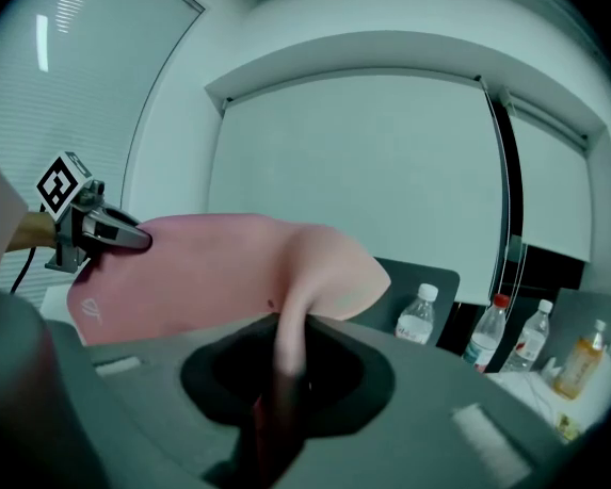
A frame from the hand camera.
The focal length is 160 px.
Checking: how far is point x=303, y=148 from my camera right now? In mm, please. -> It's 554 mm away.
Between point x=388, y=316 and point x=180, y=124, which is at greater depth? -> That's point x=180, y=124.
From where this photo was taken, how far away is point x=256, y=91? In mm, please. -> Looks like 607 mm.
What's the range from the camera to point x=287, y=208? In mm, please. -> Approximately 600 mm.
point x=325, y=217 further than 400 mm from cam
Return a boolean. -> True
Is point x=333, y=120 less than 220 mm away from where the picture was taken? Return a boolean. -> False
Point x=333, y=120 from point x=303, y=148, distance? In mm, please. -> Straight line: 155 mm.
